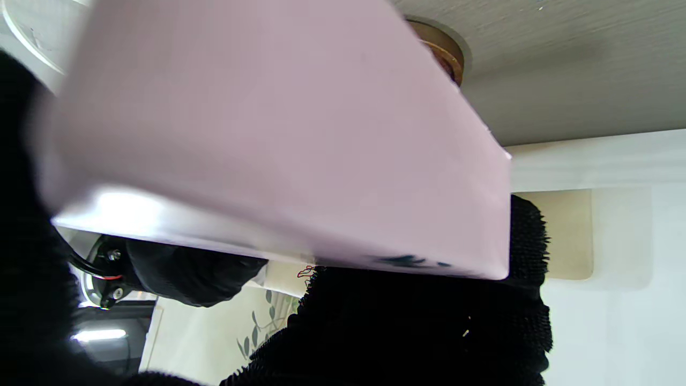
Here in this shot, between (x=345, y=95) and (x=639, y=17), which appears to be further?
(x=639, y=17)

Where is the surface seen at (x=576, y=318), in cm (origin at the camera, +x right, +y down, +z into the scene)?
(29.2, 13.8, 35.1)

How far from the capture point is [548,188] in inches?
15.47

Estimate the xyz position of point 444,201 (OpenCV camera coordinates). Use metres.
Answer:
(0.028, -0.001, 0.076)

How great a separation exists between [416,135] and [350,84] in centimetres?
2.1

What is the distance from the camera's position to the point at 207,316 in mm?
811

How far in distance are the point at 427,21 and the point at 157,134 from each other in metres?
0.259

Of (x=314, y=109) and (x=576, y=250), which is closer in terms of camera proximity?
(x=314, y=109)

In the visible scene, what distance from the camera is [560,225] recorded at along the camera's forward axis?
0.372 meters

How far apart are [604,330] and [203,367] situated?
32.97 inches

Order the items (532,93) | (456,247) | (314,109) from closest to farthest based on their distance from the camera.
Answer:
(314,109) < (456,247) < (532,93)

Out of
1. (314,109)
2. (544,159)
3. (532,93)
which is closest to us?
(314,109)

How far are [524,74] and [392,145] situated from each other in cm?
30.0

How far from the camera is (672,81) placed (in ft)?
0.823

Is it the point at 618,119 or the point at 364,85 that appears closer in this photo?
the point at 364,85

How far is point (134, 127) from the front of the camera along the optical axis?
0.134ft

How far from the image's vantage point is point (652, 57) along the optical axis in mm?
229

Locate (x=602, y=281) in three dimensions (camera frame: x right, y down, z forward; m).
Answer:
(0.314, 0.090, 0.340)

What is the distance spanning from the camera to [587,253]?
1.147ft

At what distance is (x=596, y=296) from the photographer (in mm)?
342

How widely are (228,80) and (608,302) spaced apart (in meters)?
0.461

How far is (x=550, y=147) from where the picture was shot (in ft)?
1.344

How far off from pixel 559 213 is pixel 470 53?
0.814 ft
